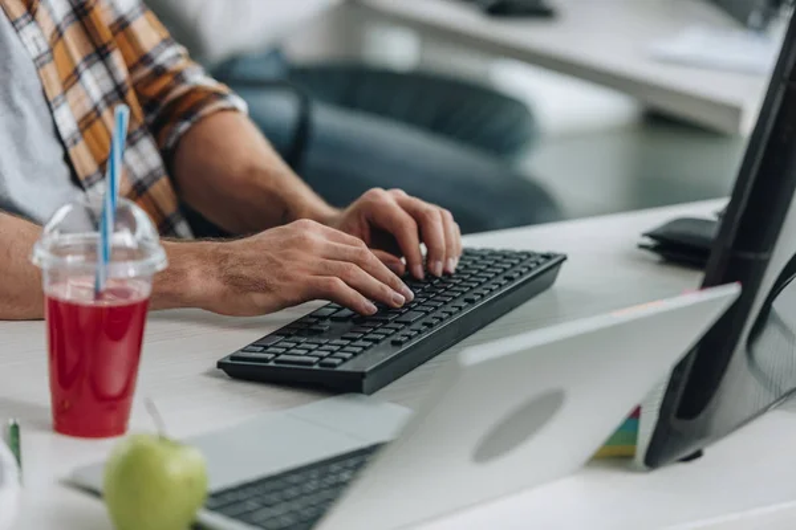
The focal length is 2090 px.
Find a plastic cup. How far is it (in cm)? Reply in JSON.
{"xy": [93, 317], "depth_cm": 156.0}
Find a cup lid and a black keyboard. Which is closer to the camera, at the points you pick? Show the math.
Cup lid: pixel (84, 240), depth ≈ 160.2 cm
Black keyboard: pixel (396, 331), depth ≈ 179.0 cm
Compare the depths: 160.2 < 179.0
Answer: cup lid
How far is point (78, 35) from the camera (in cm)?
236.6
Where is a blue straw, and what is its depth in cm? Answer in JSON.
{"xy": [112, 195], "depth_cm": 155.4}
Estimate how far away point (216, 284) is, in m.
1.893
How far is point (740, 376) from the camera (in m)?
1.600
